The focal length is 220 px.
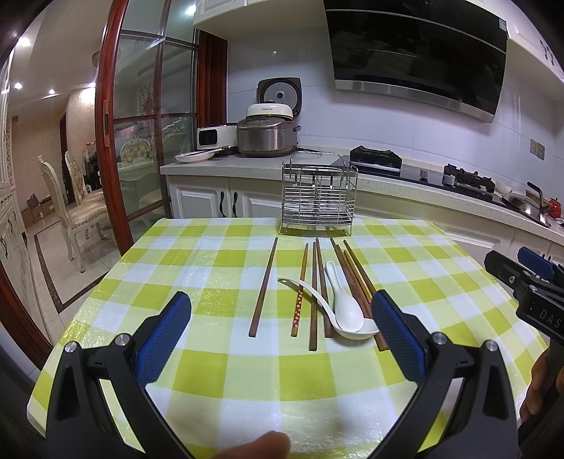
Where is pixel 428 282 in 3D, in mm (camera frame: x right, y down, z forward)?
(263, 90, 318)

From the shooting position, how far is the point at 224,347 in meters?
0.22

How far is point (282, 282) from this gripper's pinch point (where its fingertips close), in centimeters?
21.1

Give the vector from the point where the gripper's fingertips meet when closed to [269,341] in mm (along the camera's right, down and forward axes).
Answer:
(-14, 95, 105)

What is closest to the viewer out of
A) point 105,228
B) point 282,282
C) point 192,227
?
point 282,282

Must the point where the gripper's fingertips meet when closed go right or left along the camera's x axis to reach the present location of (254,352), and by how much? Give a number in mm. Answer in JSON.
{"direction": "left", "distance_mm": 31}

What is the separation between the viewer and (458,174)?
0.64 metres

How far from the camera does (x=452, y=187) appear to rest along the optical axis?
59.8 centimetres

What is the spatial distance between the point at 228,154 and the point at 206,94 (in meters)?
0.57

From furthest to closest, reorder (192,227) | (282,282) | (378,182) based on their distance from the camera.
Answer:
1. (378,182)
2. (192,227)
3. (282,282)

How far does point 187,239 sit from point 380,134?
1074mm

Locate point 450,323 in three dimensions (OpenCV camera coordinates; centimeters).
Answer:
(25.1, 13.5, 22.8)

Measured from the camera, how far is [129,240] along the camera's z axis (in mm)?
920

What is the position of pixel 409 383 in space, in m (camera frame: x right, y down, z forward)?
(0.141, 0.166, 0.165)

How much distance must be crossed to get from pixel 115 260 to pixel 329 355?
217.6 centimetres

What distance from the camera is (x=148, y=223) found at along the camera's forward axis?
1.07 m

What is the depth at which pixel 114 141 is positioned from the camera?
727 mm

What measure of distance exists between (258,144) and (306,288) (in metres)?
0.78

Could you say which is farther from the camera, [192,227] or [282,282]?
[192,227]

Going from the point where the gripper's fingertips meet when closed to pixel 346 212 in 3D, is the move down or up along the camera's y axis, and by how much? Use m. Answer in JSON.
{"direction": "up", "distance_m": 0.077}

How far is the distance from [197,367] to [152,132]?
3.917 feet

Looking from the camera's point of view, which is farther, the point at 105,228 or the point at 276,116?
the point at 105,228

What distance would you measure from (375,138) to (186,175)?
980mm

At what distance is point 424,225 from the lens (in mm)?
544

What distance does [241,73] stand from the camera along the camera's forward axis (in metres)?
1.12

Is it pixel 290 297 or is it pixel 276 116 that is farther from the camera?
pixel 276 116

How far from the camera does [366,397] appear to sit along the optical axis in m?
0.16
